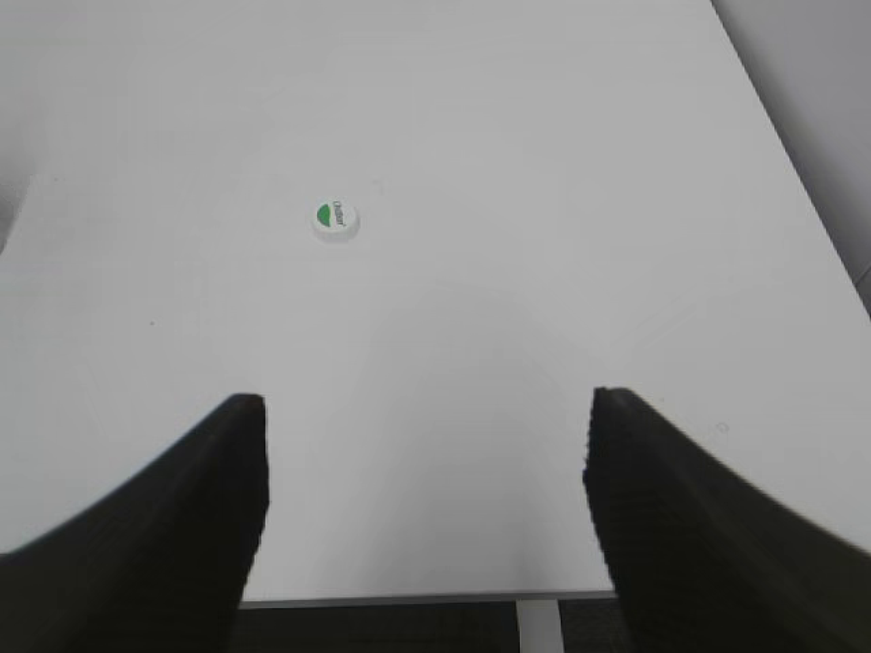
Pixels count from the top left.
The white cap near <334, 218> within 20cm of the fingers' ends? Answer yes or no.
no
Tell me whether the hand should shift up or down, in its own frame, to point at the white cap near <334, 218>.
down
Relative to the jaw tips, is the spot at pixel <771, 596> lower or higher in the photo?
lower
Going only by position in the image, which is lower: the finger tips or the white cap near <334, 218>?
the finger tips
